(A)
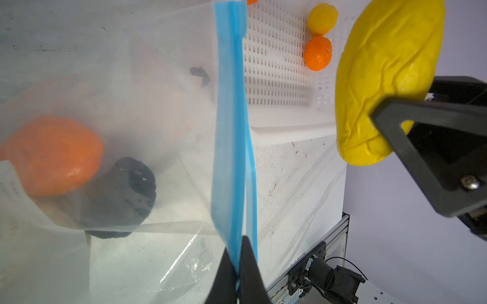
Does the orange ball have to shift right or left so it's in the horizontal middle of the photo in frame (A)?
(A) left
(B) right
A

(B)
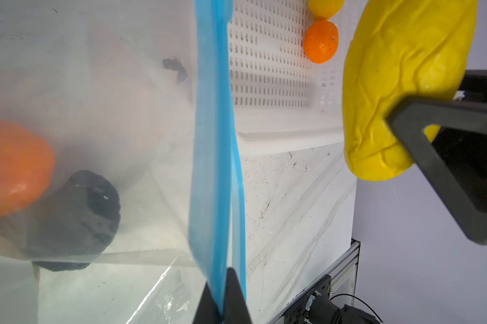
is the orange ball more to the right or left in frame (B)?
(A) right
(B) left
A

